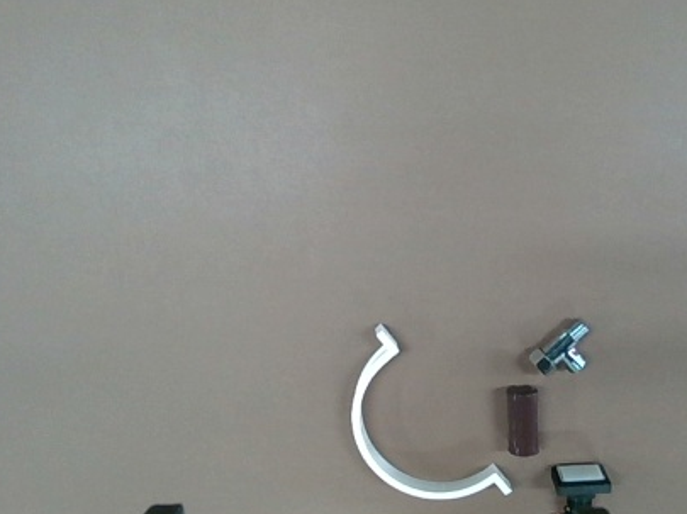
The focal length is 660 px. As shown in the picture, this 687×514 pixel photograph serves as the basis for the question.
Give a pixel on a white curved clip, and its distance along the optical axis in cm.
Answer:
(384, 472), 60.7 cm

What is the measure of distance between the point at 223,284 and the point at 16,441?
259 mm

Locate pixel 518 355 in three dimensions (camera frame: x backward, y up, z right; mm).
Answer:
(-600, -93, 164)

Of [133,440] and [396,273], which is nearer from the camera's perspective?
[396,273]

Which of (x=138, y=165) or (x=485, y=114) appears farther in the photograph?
(x=138, y=165)

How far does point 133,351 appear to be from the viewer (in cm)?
64.0

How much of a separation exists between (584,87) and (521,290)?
19.0 centimetres

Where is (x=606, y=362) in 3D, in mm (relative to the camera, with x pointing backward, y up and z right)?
(-592, -99, 248)

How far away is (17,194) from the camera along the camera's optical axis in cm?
63.4

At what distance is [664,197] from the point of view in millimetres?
571

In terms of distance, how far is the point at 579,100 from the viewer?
57.1cm

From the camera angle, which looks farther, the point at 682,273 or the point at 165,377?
the point at 165,377

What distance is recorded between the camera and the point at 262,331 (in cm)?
62.4

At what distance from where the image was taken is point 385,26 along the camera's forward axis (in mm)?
583

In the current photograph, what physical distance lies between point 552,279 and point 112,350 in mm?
416

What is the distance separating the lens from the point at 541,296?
59.2 centimetres

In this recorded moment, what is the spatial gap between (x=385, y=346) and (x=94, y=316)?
274 mm

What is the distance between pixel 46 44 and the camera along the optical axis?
616mm
